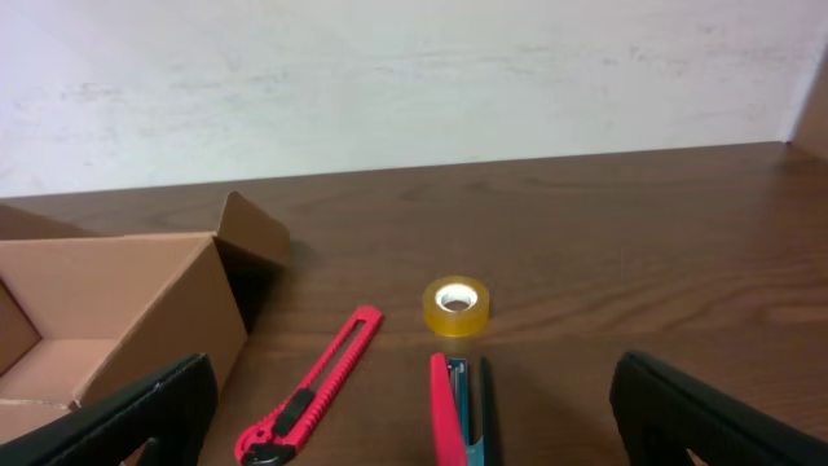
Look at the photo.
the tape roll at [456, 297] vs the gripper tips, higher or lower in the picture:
higher
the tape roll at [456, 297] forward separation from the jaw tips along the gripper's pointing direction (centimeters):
23.0
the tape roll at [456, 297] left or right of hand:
right
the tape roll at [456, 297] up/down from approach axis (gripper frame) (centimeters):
12.8 down
